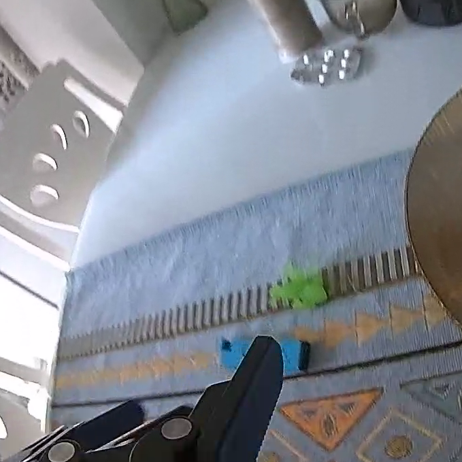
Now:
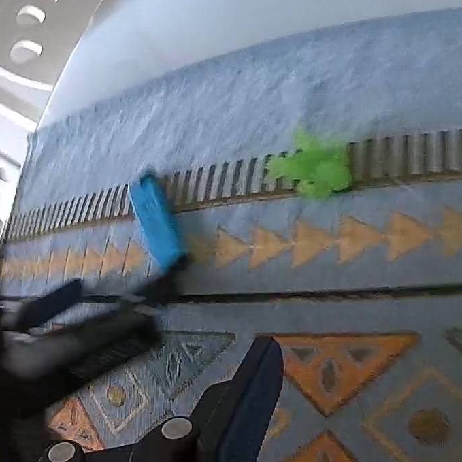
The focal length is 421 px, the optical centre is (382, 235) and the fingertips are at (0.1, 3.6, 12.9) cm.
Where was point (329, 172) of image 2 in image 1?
[312, 292]
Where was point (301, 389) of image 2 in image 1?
[310, 436]
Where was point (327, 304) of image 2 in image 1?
[322, 378]
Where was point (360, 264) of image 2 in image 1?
[340, 349]
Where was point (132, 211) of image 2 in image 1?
[172, 331]
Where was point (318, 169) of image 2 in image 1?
[304, 291]
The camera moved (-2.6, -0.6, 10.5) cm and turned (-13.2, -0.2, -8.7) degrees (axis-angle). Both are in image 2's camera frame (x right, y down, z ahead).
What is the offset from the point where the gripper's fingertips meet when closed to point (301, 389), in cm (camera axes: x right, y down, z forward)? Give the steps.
Same point in image 1: (310, 436)
Lens distortion: too large to triangulate
Depth ~ 19.2 cm
Right of the camera ~ -4.0 cm
Down from the camera ~ 7.5 cm
From the fingertips = (right, down, depth) - fingertips = (-4.0, 7.5, 19.2) - (0.1, 3.6, 12.9) = (-4.1, 3.9, 6.3) cm
Between the fingers? no
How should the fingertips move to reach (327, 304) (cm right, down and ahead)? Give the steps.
Same point in image 1: (322, 378)
Lens distortion: too large to triangulate
Depth ~ 20.4 cm
Right of the camera = (x - centre x) * depth / focal length = (327 - 382) * 20.4 / 421 = -2.7 cm
Down from the camera = (y - centre y) * depth / focal length = (304 - 235) * 20.4 / 421 = 3.3 cm
From the fingertips = (right, down, depth) - fingertips = (-2.7, 3.3, 20.4) - (0.1, 3.6, 12.9) = (-2.8, -0.3, 7.5) cm
Between the fingers? no
